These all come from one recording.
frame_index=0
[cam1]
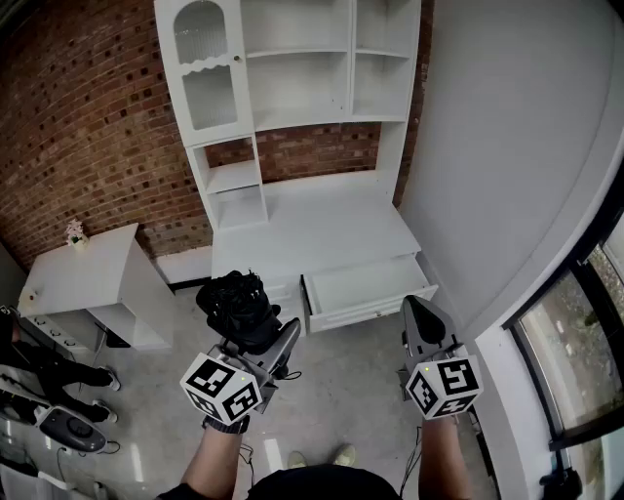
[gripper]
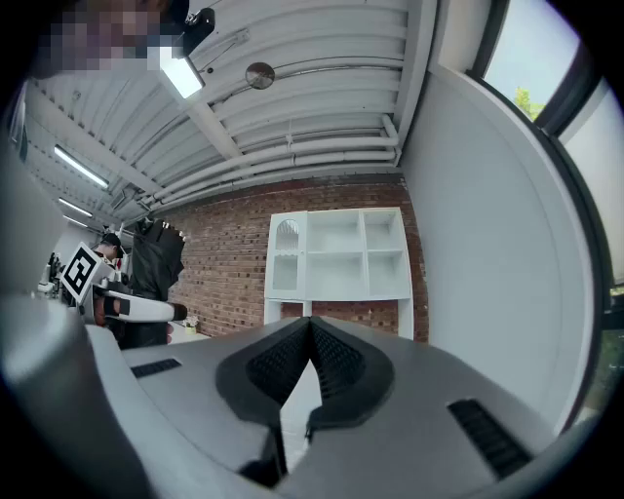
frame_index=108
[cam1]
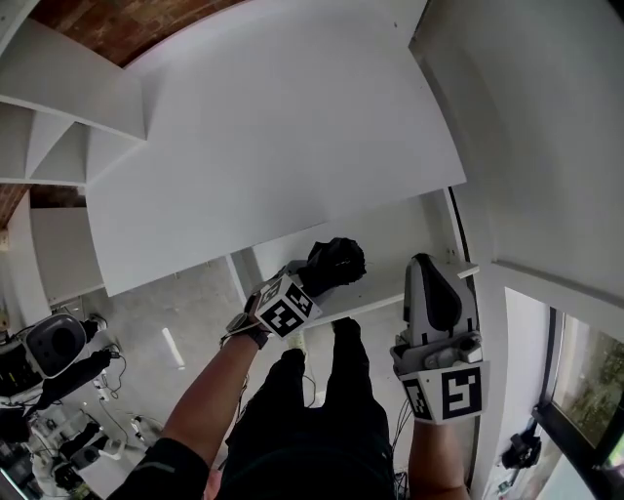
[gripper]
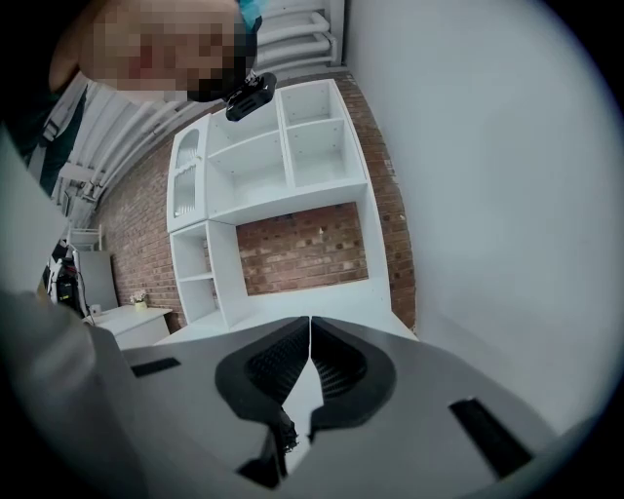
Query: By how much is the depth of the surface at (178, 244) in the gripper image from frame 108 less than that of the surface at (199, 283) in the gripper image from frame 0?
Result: 2.8 feet.
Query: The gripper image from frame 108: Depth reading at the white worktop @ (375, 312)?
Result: Around 1.8 feet.
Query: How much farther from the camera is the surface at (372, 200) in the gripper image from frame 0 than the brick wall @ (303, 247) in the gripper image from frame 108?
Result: 1.8 feet.
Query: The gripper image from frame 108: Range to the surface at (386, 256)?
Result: Around 2.7 feet.
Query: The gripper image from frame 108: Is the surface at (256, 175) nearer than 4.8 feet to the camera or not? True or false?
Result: True.
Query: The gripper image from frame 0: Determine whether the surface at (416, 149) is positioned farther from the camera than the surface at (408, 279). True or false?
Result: True.
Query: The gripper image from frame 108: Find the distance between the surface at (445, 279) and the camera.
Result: Around 1.8 feet.
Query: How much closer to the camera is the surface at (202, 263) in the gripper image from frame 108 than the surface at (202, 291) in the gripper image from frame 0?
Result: 2.1 feet.
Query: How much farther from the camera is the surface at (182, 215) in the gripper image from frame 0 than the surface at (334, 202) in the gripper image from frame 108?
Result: 3.7 feet.
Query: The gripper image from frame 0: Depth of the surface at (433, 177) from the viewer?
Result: Around 3.0 feet.
